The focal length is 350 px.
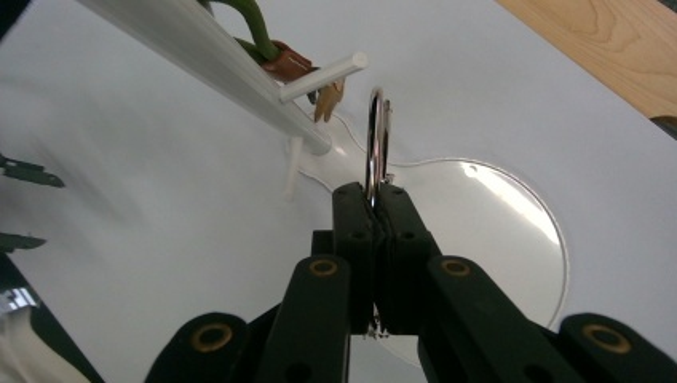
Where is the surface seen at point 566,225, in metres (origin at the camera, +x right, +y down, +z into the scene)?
(0.177, 0.026, 0.266)

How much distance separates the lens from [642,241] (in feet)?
0.840

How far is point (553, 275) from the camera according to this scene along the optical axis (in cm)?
25.7

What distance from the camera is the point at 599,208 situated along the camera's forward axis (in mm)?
262

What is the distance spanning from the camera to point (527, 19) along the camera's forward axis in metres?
0.293

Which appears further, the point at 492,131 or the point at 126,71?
the point at 126,71

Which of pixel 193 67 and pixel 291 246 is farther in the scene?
pixel 291 246

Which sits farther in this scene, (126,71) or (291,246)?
(126,71)

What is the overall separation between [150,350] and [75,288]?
4.10 inches

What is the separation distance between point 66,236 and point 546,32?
0.495m

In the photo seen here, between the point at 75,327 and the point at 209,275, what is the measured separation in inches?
6.33

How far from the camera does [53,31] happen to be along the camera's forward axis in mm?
366

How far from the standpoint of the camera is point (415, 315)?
0.271ft

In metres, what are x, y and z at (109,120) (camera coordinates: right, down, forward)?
(-0.231, -0.073, 0.350)

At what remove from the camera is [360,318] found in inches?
3.22

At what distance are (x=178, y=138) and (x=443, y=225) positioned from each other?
25.7 cm

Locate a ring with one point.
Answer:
(376,136)

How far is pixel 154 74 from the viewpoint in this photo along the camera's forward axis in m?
0.342
